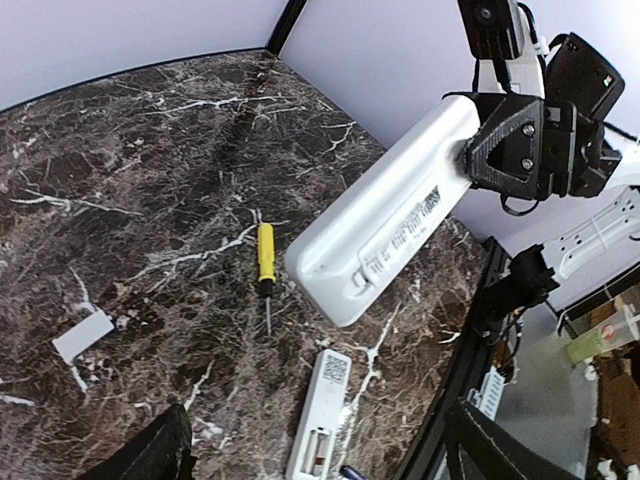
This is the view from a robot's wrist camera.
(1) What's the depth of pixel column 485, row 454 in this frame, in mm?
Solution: 64
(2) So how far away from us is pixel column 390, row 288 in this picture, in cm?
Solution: 48.6
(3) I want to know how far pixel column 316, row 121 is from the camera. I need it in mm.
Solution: 644
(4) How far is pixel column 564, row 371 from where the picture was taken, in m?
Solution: 0.593
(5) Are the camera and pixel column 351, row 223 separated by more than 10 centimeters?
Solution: yep
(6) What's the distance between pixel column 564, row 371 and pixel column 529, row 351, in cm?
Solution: 16.4
